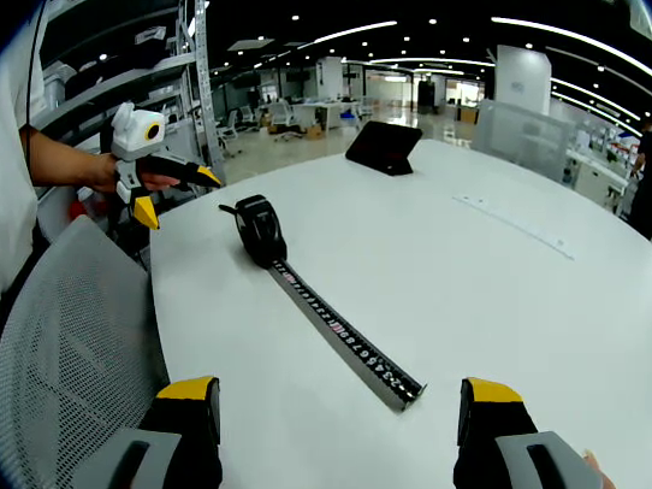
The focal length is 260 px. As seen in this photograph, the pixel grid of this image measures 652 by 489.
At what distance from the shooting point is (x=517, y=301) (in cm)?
23.5

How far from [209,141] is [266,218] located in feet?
3.137

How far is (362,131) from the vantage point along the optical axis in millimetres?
746

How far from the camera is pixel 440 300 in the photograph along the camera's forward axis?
256 mm

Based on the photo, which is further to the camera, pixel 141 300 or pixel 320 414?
pixel 141 300

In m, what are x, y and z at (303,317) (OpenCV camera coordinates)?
(-0.024, 0.078, 0.264)

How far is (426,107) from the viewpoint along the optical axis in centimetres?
474.4

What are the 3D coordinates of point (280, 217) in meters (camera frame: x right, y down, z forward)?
(-0.083, -0.050, 0.461)

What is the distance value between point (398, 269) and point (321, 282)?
9.6 cm

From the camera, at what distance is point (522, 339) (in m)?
0.195

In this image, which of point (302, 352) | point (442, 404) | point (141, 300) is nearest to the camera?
point (442, 404)

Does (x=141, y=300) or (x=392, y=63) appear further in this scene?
(x=392, y=63)

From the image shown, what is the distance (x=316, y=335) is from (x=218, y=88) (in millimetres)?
6348

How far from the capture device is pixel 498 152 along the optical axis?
2.897 feet

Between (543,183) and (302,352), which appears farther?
(543,183)

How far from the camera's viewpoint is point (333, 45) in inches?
182.32

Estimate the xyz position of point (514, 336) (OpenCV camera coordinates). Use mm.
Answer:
(195, 95, 200)

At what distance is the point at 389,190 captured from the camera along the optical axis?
509 millimetres

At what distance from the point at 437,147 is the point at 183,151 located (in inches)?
48.54

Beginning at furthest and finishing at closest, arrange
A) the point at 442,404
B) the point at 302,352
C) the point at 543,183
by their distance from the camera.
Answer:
the point at 543,183
the point at 302,352
the point at 442,404

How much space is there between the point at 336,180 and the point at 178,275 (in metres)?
0.405

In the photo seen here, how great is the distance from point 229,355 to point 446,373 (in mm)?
207

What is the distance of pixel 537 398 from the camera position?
0.139 meters
